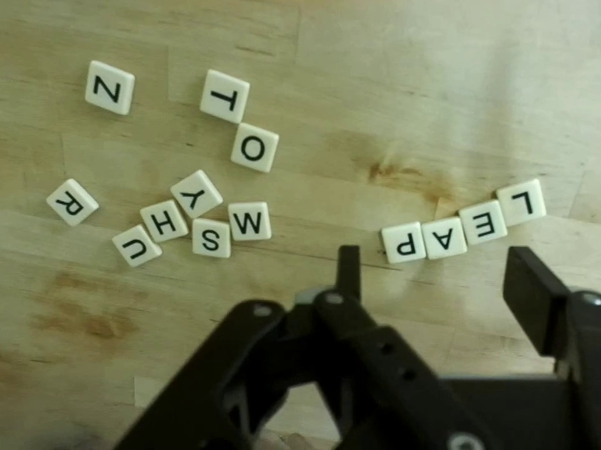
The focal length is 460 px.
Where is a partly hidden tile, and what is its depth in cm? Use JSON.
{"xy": [164, 222], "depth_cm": 22.7}
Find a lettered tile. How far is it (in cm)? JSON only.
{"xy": [111, 82], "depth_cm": 20.3}
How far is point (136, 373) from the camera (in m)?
0.27
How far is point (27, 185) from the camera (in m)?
0.23
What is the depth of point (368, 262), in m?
0.23
